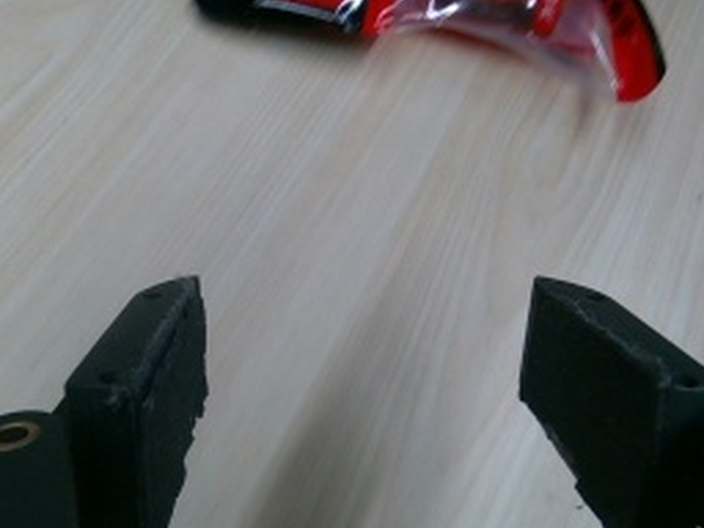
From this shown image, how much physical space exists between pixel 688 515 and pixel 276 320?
0.11 m

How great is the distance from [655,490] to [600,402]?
13mm

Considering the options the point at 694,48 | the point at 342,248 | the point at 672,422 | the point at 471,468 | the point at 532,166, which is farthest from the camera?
the point at 694,48

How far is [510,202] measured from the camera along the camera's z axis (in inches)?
7.37

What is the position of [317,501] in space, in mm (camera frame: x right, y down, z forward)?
(-8, 57, 140)

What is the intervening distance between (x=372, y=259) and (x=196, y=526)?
0.08 metres

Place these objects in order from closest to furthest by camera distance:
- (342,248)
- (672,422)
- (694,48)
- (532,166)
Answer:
1. (672,422)
2. (342,248)
3. (532,166)
4. (694,48)

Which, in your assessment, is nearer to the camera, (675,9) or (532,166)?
(532,166)

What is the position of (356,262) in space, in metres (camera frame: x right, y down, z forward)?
(0.001, 0.000, 0.170)

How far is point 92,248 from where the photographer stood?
160 millimetres

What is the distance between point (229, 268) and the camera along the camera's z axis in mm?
164

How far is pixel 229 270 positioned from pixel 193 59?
0.257ft

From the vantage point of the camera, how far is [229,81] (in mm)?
193

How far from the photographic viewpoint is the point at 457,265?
0.572ft

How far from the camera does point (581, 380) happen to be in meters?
0.09

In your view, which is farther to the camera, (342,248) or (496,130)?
(496,130)

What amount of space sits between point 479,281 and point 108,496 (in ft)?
0.41

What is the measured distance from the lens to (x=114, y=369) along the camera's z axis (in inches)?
2.70

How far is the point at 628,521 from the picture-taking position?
0.251 ft

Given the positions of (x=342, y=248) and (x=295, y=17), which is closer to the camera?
(x=342, y=248)

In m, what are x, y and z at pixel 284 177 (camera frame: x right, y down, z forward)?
(-0.021, -0.026, 0.180)

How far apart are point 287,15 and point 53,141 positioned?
0.09m

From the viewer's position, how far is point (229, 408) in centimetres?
14.7
